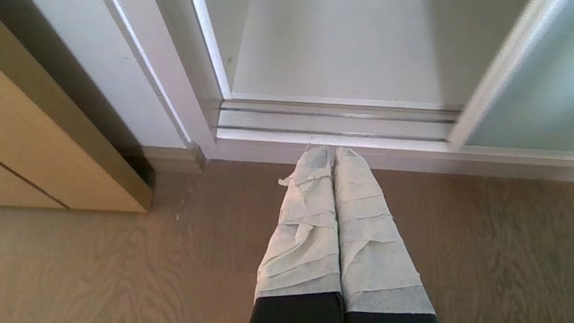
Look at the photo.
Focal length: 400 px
How far is the point at (x=3, y=142) located from the ribbed silver floor track at (x=338, y=119)? No need to be exact.
about 0.53 m
The point at (x=148, y=300) is it farther from camera than the point at (x=436, y=12)? Write 1 for yes and 0 for no.
0
Which has the lower depth value, the point at (x=206, y=126) or the point at (x=3, y=142)?
the point at (x=3, y=142)
Tell me the distance between the camera and the ribbed silver floor track at (x=338, y=119). No need to be exact.
about 0.76 m
Find the real distance, not the image one, between the point at (x=148, y=300) and the point at (x=206, y=126). No need to be exact.
about 0.32 m
